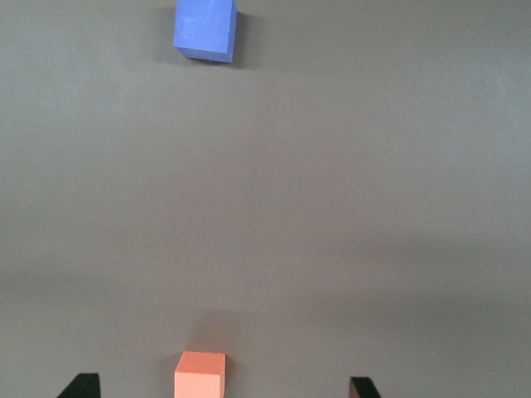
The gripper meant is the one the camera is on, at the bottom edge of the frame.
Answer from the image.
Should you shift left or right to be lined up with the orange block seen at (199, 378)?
left
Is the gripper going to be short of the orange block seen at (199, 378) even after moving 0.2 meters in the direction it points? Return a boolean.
true
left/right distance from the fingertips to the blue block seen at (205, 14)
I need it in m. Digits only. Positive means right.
-0.040
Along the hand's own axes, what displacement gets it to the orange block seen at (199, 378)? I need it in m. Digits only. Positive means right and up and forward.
(-0.059, -0.176, 0.366)
